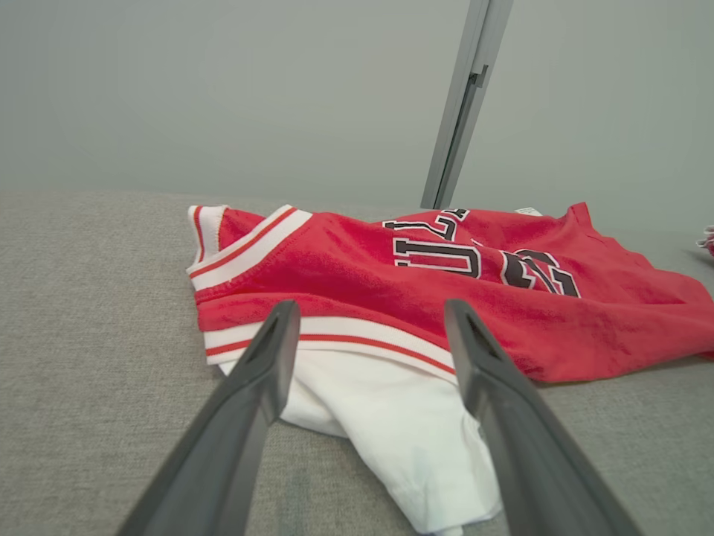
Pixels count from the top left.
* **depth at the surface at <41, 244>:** 27 centimetres
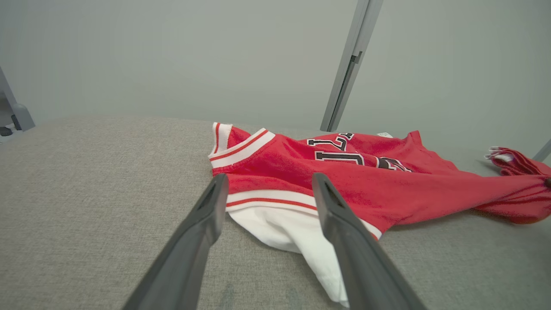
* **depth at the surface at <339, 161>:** 23 centimetres
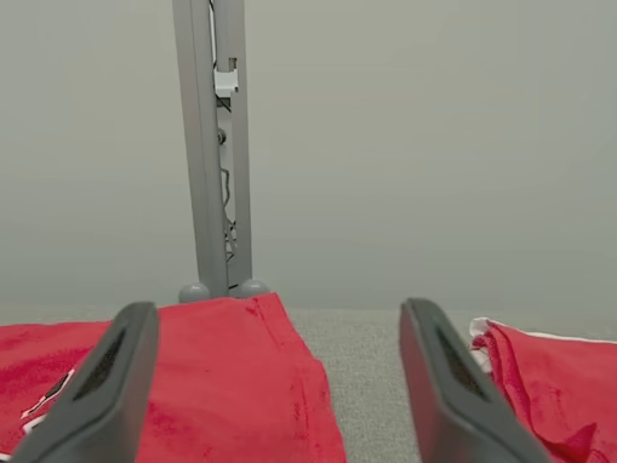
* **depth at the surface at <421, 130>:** 65 centimetres
